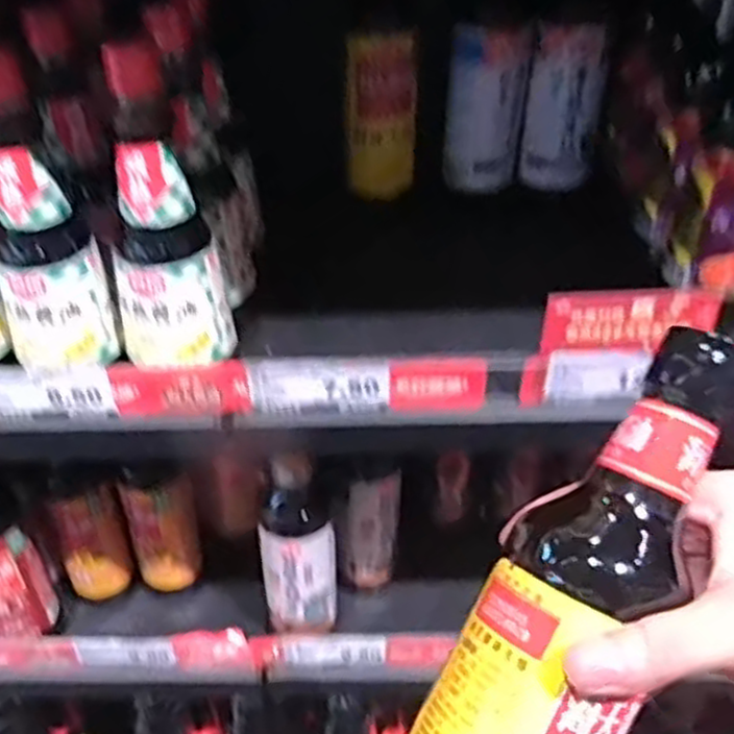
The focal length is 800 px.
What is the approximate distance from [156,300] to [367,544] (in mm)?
332

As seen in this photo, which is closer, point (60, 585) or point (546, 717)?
point (546, 717)

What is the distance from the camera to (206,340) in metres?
0.510

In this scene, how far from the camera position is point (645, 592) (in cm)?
26.1

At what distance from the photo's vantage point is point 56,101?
519 millimetres

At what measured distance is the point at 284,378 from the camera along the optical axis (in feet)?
1.661

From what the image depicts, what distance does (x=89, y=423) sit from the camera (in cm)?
52.2

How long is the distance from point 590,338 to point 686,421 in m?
0.233

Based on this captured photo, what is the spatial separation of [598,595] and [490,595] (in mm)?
35

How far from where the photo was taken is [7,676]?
0.681 metres

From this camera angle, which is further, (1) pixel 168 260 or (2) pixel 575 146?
(2) pixel 575 146

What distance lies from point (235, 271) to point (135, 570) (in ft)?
1.078

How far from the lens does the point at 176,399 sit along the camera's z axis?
0.513 metres

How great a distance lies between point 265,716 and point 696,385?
2.341ft

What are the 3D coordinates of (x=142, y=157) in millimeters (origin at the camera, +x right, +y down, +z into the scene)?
(-128, -116, 454)

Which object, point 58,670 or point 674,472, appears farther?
point 58,670

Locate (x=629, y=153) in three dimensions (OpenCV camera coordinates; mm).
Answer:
(213, -172, 706)

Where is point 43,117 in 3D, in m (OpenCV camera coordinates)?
(-0.214, -0.162, 0.526)

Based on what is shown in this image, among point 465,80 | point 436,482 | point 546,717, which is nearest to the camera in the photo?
point 546,717

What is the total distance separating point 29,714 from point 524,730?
75.2 cm

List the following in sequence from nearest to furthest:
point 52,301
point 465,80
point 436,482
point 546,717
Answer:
point 546,717 < point 52,301 < point 465,80 < point 436,482

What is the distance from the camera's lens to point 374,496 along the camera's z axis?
68.7 cm

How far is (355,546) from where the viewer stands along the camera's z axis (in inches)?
28.65
